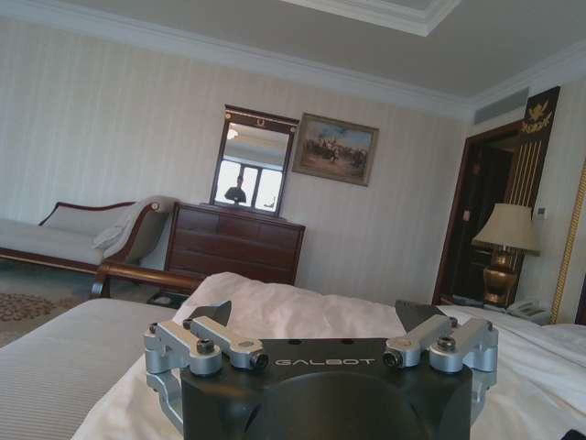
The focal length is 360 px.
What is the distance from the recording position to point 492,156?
365.2 centimetres

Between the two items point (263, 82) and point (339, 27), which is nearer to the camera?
point (339, 27)

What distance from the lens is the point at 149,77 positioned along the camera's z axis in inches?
137.02

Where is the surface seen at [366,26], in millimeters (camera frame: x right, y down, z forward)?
(554, -1539, 2780)

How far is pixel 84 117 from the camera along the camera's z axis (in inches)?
135.37

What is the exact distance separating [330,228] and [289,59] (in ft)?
5.70

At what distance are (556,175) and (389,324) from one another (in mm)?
2019

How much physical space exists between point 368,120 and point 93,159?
275.1cm

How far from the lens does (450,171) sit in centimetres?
384.5

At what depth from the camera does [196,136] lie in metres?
3.55

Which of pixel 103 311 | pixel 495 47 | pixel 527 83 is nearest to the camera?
pixel 103 311

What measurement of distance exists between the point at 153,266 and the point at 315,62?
2553mm

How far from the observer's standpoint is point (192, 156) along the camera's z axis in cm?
355.9

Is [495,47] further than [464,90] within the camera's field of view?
No

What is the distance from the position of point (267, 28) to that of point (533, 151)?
7.797ft

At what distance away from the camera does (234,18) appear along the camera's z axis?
3014mm

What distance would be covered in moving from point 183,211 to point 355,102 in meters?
2.04

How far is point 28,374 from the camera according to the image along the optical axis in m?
0.90

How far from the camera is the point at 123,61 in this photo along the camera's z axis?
135.66 inches

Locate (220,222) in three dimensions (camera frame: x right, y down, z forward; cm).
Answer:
(-65.1, -2.4, 314.9)

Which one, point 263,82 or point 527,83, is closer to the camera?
point 527,83

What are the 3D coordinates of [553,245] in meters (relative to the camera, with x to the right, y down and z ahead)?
(1.745, 0.136, 2.424)

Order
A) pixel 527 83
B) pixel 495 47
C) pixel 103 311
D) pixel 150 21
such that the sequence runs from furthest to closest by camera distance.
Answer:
pixel 150 21 > pixel 527 83 > pixel 495 47 > pixel 103 311
